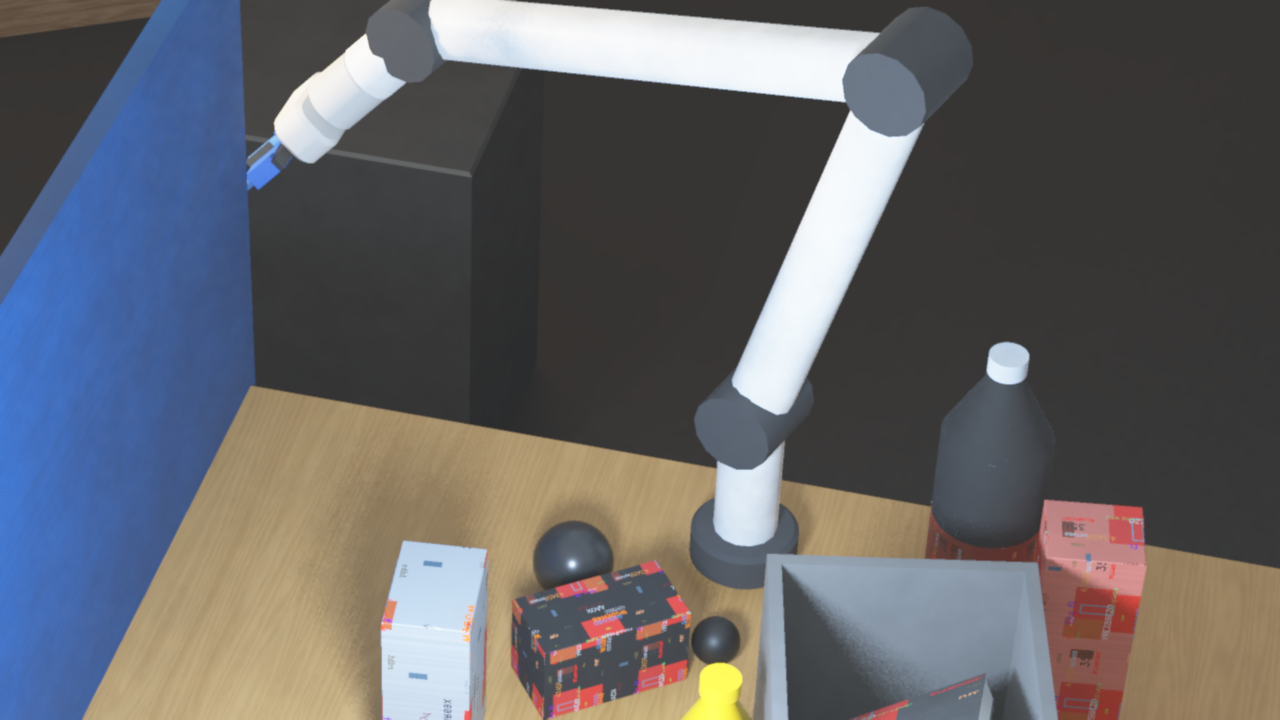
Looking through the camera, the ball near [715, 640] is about nine feet away.
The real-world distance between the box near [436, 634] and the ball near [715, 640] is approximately one foot.
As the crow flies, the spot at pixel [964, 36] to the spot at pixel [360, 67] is two feet.
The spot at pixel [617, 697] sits nine feet from the camera.
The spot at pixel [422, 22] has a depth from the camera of nine feet.
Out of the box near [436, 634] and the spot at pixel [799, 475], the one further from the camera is the spot at pixel [799, 475].
